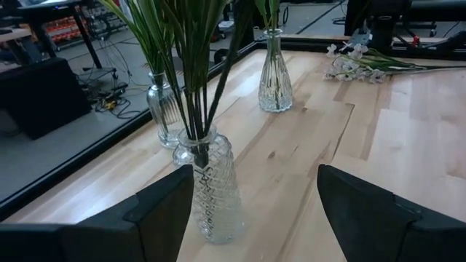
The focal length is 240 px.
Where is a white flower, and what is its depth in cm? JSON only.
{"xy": [332, 54], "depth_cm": 56.5}
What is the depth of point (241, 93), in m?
0.548
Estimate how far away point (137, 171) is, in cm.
37.4
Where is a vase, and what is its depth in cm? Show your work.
Location: (275, 89)
Opposite edges: (275, 29), (275, 111)
Apparent span = 111 - 29 = 82 px
Actual span ~ 14.9 cm
Distance from the camera = focal length * actual span / apparent span = 240 * 14.9 / 82 = 43.6 cm
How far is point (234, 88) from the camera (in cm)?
57.4
